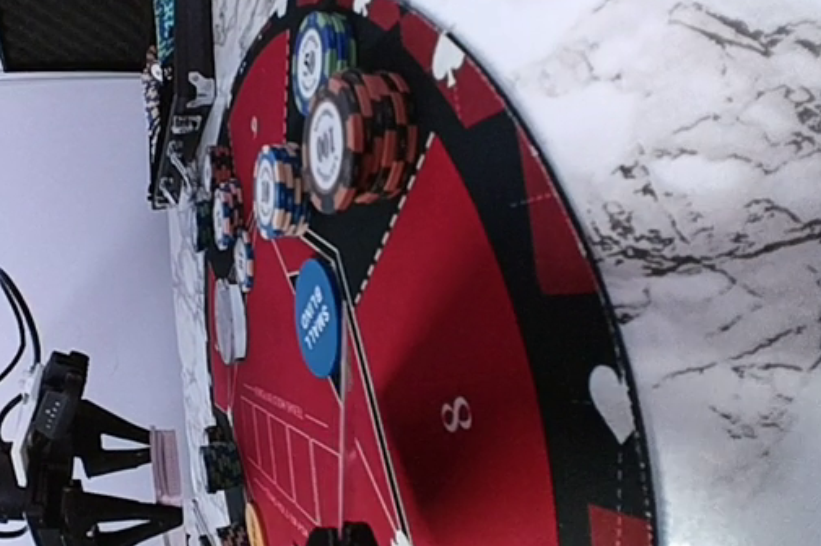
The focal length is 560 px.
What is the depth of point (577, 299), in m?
0.101
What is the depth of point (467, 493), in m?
0.136
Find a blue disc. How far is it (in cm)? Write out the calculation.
Pixel: (317, 299)
Endpoints: (317, 260), (317, 376)
Apparent span = 376 - 260 = 116 px
Actual span: about 4.8 cm
Depth = focal length * actual span / apparent span = 560 * 4.8 / 116 = 23.2 cm
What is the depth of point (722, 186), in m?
0.072
